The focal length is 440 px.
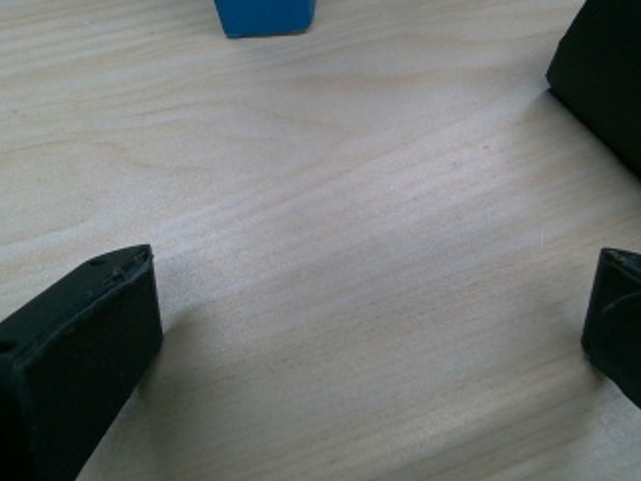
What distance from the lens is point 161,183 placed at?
11.4 centimetres

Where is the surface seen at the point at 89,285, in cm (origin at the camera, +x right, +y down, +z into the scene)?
(-3.7, 0.7, 7.0)

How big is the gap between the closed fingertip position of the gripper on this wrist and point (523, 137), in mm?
55

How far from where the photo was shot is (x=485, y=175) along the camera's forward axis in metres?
0.112

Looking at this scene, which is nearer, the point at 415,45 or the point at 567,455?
the point at 567,455

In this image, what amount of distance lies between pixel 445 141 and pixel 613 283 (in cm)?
5.9

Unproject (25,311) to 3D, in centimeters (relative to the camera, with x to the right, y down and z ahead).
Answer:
(-4.2, 1.0, 6.3)

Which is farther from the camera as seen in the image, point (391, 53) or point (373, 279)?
point (391, 53)

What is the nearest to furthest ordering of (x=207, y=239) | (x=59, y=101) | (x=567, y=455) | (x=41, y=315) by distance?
(x=41, y=315)
(x=567, y=455)
(x=207, y=239)
(x=59, y=101)

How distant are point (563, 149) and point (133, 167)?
11.6 cm

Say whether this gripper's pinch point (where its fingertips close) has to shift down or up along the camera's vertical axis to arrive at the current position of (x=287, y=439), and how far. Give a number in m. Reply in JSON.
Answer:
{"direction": "down", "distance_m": 0.033}

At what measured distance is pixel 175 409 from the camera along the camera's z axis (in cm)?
8.9

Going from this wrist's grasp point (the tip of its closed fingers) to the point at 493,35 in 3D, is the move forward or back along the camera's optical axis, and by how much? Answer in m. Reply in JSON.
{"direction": "forward", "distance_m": 0.024}

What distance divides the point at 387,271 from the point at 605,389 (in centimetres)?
5.1

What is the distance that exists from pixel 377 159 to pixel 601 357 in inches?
2.68

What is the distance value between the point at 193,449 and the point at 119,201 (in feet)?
0.208

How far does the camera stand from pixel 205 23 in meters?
0.142

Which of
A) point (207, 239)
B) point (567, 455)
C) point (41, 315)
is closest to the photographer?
point (41, 315)

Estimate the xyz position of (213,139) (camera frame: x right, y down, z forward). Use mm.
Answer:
(-29, -28, 120)

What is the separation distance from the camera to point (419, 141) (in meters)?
0.118

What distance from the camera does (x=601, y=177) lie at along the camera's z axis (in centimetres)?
11.1

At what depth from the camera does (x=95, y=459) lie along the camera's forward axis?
8.6 centimetres

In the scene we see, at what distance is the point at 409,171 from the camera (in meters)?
0.113

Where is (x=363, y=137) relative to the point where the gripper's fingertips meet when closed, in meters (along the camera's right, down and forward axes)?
(-0.001, -0.035, 0.006)

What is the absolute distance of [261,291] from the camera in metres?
0.100

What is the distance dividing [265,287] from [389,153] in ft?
0.161
